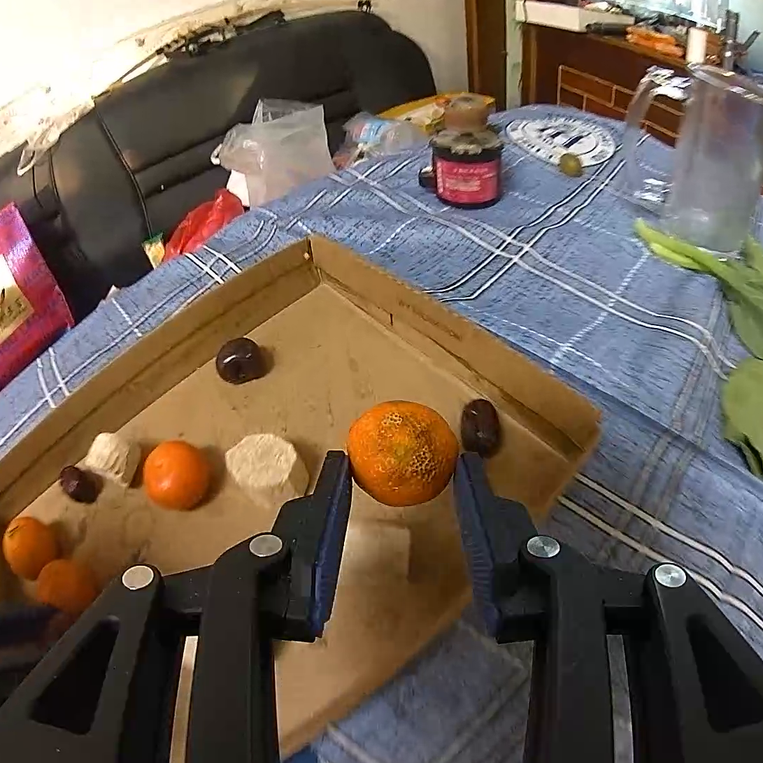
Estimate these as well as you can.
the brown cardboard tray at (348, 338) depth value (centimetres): 25
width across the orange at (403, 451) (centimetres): 3
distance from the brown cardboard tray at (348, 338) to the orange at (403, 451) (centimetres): 14
